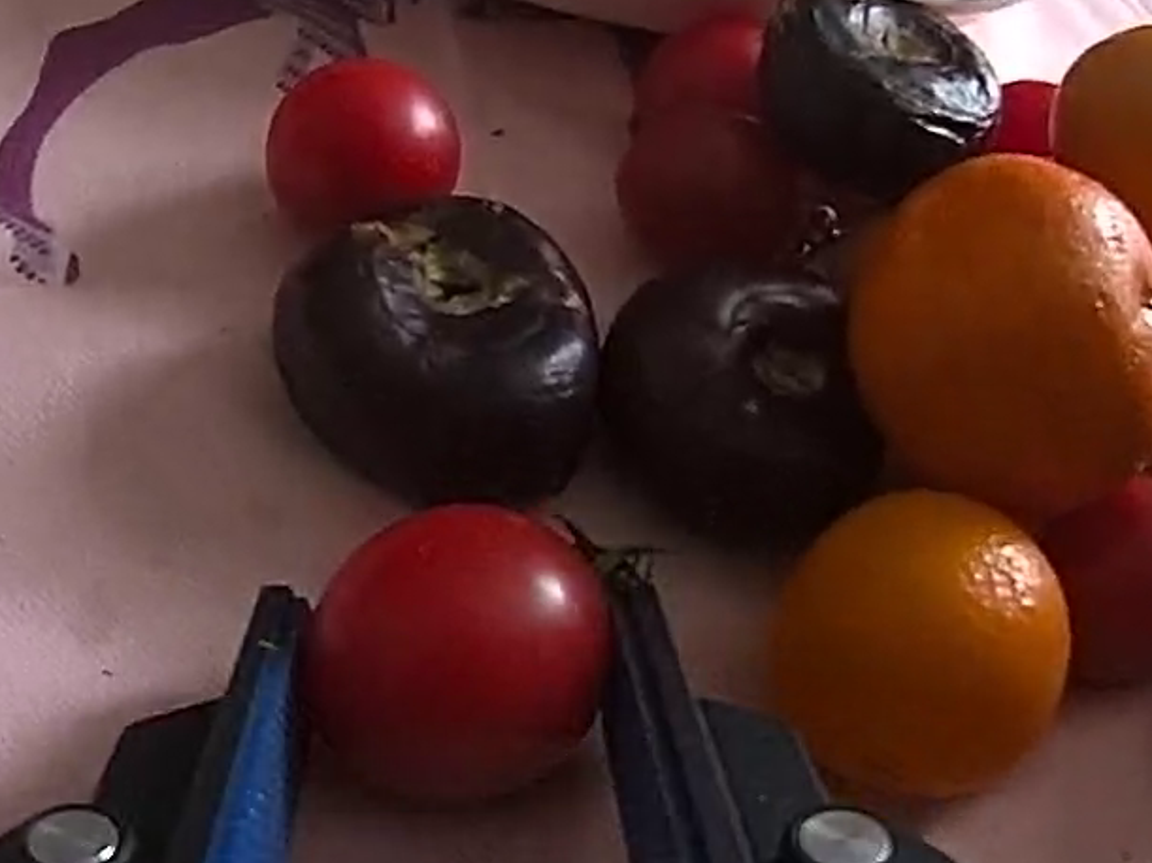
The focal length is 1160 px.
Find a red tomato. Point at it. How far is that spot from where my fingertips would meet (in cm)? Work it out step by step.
Where the fingertips would meet: at (452, 642), depth ≈ 13.1 cm
Red tomato: at (459, 652), depth ≈ 10.7 cm
Forward = object depth - fingertip depth = 10.7 - 13.1 = -2.4 cm
Right of the fingertips ≈ 0.1 cm
Down from the fingertips ≈ -0.5 cm
Straight-line distance = √(forward² + right² + down²) = √((-2.4)² + 0.1² + (-0.5)²) = 2.5 cm
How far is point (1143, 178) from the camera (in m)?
0.158
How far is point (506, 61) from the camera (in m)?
0.225
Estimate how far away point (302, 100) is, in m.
0.169
